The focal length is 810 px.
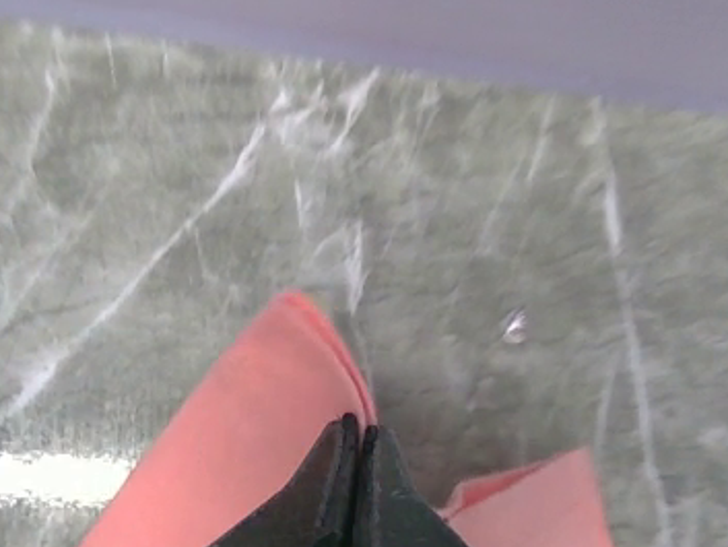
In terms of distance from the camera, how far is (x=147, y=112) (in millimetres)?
277

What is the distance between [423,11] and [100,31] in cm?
10.8

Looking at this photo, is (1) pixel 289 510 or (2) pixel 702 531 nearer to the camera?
(1) pixel 289 510

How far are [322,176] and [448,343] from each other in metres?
0.072

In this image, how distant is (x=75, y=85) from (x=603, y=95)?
0.190m

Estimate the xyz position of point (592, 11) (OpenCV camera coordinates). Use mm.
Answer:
(76, -86, 272)

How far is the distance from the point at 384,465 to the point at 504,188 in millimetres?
193

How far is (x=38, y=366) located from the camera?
0.829ft

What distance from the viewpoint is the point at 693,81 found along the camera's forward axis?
314 millimetres

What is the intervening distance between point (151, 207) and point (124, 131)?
2.7cm

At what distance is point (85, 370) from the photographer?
255 millimetres

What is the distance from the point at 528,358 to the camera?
0.282 metres

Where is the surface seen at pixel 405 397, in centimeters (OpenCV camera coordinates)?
(1.4, 4.2, 27.1)

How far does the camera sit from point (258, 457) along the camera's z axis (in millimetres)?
256

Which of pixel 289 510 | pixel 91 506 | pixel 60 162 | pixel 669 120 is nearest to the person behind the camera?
pixel 289 510

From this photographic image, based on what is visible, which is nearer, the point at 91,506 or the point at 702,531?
the point at 91,506

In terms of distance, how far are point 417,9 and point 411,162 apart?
1.99 inches

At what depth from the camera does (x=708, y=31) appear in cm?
28.0

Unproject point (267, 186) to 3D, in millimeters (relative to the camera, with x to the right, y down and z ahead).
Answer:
(-33, -29, 279)

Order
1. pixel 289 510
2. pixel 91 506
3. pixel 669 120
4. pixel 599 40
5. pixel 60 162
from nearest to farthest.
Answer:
pixel 289 510 → pixel 91 506 → pixel 60 162 → pixel 599 40 → pixel 669 120

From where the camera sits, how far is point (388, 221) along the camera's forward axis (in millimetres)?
284

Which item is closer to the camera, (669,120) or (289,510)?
(289,510)

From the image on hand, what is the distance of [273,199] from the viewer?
0.914 feet
